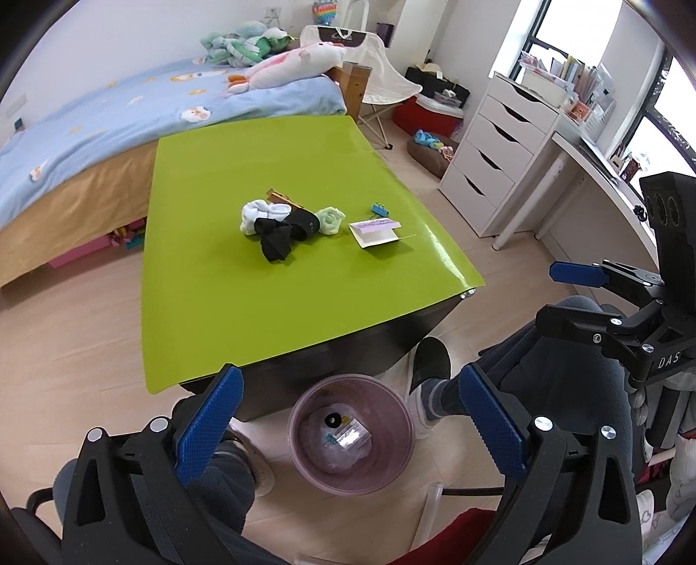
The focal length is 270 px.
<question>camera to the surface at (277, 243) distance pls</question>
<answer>Looks like 29.6 cm.</answer>
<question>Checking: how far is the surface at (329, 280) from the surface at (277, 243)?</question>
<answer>I get 7.5 cm.</answer>
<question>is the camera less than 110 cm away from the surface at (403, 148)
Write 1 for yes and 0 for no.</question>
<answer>0</answer>
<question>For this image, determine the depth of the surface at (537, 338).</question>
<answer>That's 26.8 cm.</answer>
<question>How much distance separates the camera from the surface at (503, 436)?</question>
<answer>Looks like 6.7 cm.</answer>
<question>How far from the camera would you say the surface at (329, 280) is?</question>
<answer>Close to 31.8 cm.</answer>
